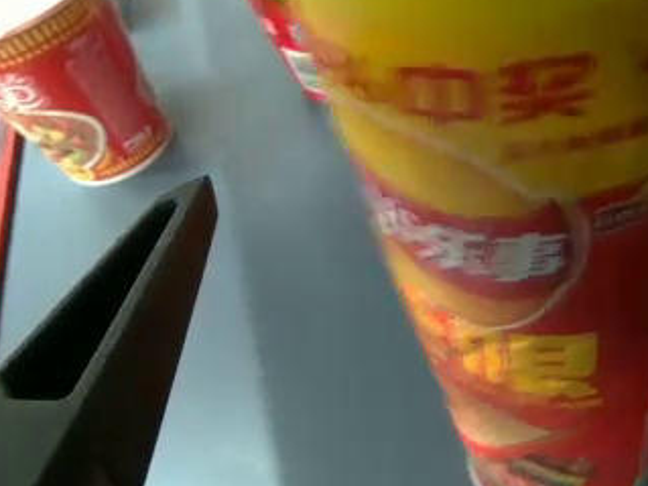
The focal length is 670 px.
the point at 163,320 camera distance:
10 centimeters.
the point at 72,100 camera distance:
34 centimeters.
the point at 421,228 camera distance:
10 centimeters.
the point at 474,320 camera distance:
11 centimeters.
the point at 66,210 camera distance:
39 centimeters.
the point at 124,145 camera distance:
37 centimeters.
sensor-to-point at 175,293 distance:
11 centimeters.
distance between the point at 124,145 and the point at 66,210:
5 centimeters.
